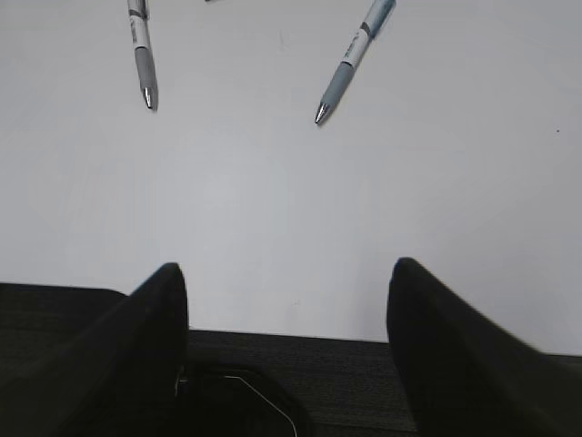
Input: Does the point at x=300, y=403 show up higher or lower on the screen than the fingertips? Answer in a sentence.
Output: The point at x=300, y=403 is lower in the image.
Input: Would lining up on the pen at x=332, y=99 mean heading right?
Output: Yes
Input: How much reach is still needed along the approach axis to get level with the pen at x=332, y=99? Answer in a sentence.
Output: Along the gripper's pointing direction, the pen at x=332, y=99 lies ahead of the fingertips by 24.3 cm.
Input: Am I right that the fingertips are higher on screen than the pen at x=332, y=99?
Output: No.
